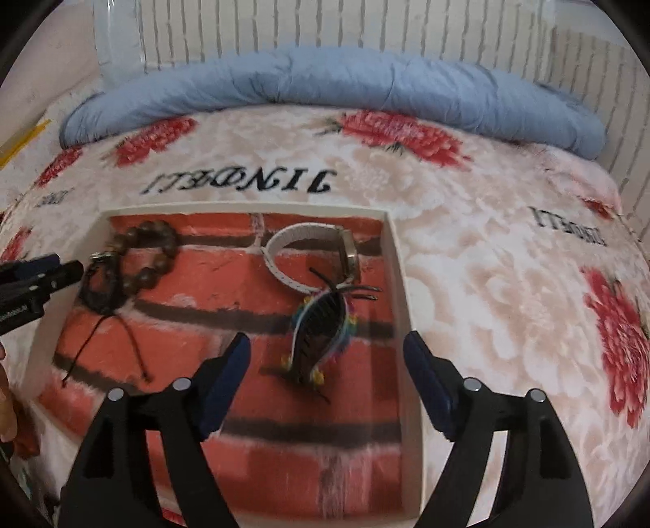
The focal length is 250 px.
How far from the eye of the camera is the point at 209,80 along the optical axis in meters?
0.45

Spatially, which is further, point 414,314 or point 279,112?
point 279,112

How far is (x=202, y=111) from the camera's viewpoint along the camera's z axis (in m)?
0.51

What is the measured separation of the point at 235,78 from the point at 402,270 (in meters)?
0.61

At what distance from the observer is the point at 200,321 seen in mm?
171

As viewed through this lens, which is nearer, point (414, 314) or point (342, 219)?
point (414, 314)

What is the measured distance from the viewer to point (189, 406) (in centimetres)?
6.2

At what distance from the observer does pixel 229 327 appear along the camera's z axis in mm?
170

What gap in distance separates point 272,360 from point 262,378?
1.5 centimetres

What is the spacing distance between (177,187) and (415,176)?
31.6 centimetres

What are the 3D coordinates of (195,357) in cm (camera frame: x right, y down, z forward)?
(-9.3, 6.4, 15.2)

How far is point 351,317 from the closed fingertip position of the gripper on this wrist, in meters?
0.03

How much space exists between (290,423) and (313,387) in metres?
0.03

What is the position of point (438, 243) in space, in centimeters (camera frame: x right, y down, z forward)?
(10.8, -2.2, 22.3)

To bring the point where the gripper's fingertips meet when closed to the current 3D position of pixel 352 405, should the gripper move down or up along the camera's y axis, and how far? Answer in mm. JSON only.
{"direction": "down", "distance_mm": 52}

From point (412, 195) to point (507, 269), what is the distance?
0.13 m

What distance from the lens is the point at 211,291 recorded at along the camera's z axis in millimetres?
188

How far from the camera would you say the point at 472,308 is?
181mm

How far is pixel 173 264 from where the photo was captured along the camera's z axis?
201mm

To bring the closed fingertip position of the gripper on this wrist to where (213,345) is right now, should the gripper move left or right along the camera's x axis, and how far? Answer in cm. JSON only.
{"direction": "left", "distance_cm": 8.2}

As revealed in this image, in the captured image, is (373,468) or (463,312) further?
(463,312)

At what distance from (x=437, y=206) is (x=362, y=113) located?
0.37 meters

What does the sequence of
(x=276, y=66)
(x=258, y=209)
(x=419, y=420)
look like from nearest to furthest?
(x=419, y=420) < (x=258, y=209) < (x=276, y=66)

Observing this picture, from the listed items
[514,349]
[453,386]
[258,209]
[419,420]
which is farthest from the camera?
[258,209]

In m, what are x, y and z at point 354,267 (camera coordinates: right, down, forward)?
(0.019, 0.000, 0.171)

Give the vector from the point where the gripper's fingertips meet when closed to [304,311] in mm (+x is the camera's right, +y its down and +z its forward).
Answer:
(-14, -9, 20)

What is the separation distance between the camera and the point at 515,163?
0.41 metres
